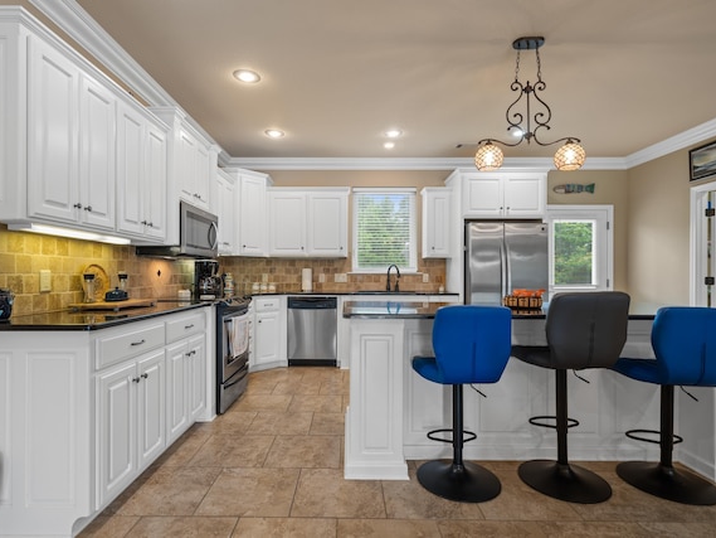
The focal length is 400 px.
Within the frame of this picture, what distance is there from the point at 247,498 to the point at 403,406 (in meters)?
1.02

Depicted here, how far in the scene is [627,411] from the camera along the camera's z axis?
2609mm

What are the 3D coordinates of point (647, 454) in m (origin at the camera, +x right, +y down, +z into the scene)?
(1.84, 1.18, 2.60)

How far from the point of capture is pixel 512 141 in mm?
4775

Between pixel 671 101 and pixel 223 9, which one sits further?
pixel 671 101

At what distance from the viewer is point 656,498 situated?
2.19 metres

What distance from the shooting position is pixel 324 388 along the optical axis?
4092mm

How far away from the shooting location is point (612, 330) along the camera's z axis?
2084 mm

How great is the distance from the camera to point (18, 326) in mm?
1677

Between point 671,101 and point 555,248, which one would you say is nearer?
point 671,101

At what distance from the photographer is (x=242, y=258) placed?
556 centimetres

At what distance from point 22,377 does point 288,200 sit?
389cm

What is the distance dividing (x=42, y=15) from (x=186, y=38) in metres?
0.77

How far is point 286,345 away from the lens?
5023 mm

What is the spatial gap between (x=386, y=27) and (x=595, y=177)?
437cm

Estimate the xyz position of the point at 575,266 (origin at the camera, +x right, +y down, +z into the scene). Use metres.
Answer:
(3.02, -0.04, 5.66)

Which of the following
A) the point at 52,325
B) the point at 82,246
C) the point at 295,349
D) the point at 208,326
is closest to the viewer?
the point at 52,325

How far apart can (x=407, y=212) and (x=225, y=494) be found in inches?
169

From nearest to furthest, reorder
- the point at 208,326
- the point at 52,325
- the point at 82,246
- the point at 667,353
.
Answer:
the point at 52,325 → the point at 667,353 → the point at 82,246 → the point at 208,326

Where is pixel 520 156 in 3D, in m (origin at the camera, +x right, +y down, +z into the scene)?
(2.16, -1.49, 5.40)

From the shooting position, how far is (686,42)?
2.76 metres

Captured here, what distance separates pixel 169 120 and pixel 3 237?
1.54 meters

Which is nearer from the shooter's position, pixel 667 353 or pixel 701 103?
pixel 667 353
